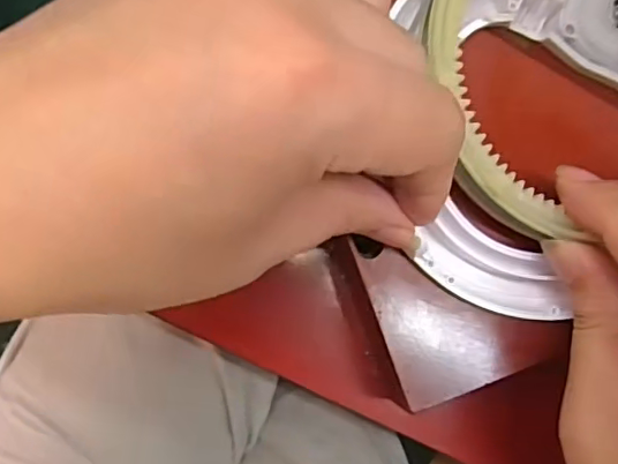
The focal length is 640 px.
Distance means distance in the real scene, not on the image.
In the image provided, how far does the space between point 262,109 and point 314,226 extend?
5.7cm

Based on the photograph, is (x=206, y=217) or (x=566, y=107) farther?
(x=566, y=107)

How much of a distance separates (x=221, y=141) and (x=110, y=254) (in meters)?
0.033

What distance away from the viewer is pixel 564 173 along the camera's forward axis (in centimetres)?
21.1

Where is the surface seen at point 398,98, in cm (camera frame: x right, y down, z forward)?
(2.0, -2.9, 14.5)

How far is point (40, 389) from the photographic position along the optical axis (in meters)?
0.387

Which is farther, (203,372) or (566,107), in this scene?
(203,372)

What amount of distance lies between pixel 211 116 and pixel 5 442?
34.4cm

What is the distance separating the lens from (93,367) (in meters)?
0.377

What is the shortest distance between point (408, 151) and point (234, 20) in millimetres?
50

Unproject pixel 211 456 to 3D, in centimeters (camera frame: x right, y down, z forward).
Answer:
(-6.4, 14.6, 40.5)

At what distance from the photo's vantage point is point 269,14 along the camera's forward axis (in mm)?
132

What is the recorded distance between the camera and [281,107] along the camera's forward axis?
0.129 m

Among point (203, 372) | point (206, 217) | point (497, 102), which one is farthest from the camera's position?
point (203, 372)

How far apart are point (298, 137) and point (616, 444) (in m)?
0.139

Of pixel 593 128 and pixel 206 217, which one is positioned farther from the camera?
pixel 593 128

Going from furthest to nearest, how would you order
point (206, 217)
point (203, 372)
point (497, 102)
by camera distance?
1. point (203, 372)
2. point (497, 102)
3. point (206, 217)

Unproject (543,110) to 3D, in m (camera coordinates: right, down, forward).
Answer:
(0.084, -0.043, 0.234)

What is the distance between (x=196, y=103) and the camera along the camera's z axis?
12.6cm

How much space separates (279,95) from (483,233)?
0.388 ft

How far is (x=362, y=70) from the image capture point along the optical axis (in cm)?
13.9

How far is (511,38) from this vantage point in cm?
23.5

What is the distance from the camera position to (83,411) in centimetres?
37.8
